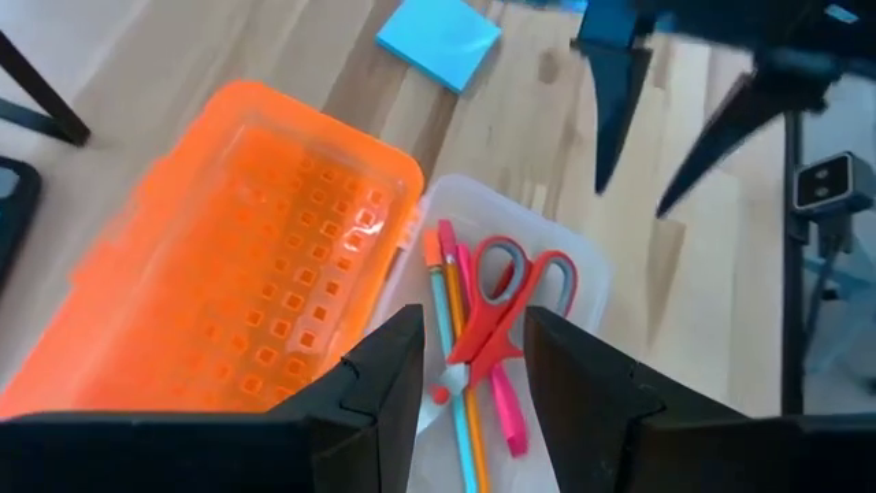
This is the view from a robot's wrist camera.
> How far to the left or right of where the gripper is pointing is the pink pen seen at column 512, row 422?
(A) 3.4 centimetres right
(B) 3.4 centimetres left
A
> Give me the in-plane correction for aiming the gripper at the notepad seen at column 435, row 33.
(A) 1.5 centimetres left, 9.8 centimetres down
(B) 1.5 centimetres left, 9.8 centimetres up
B
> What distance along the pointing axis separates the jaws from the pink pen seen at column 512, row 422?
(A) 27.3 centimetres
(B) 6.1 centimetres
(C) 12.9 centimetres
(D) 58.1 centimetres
C
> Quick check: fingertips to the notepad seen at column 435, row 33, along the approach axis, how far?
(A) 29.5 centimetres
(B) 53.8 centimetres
A
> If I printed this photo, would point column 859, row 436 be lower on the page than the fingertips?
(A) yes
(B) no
A
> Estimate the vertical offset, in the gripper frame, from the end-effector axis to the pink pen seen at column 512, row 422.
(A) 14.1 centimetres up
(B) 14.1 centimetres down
B
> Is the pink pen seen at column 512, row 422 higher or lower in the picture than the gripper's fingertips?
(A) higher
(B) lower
B
